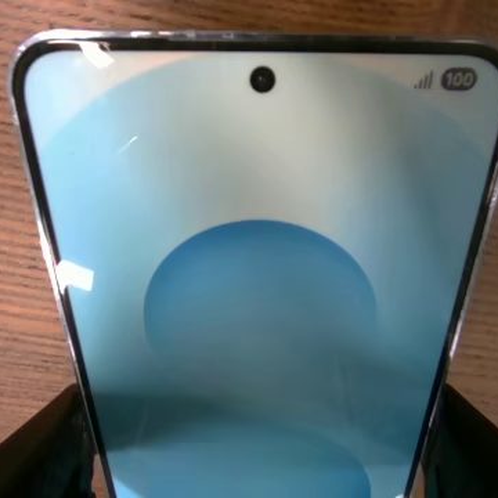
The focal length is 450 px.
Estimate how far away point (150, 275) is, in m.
0.072
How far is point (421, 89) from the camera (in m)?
0.059
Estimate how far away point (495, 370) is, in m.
0.120
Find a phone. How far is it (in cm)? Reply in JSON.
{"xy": [264, 170], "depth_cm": 6.4}
